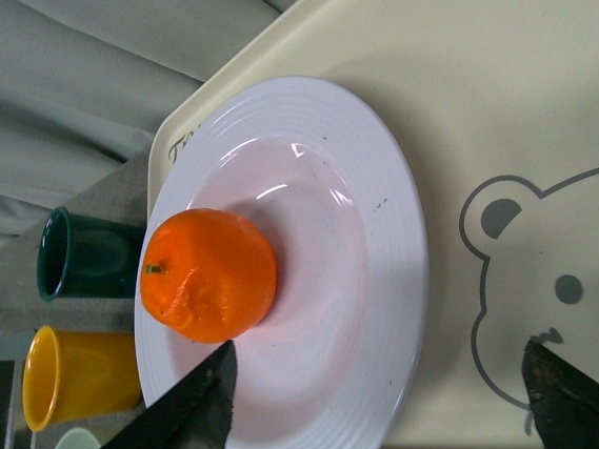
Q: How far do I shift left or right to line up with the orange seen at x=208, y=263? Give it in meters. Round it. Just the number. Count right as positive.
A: -0.07
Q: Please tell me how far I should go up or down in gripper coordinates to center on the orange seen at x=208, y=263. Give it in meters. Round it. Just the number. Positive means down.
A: 0.04
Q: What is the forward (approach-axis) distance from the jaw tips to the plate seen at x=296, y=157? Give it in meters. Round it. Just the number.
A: 0.15
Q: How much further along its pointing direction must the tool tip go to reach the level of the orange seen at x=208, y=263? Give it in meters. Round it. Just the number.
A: 0.10
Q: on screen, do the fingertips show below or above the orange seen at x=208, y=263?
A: below
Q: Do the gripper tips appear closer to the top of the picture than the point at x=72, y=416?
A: yes
